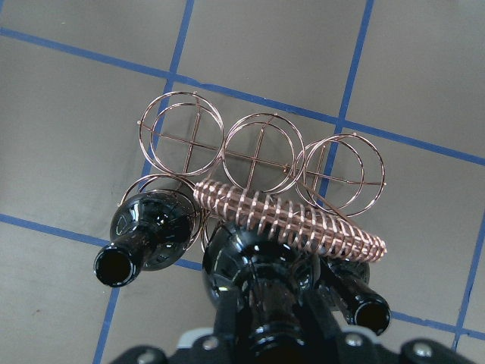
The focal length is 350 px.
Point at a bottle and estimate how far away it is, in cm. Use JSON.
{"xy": [152, 224], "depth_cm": 28.1}
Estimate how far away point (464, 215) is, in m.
0.489
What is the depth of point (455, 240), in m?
0.489
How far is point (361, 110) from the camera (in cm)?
48.0
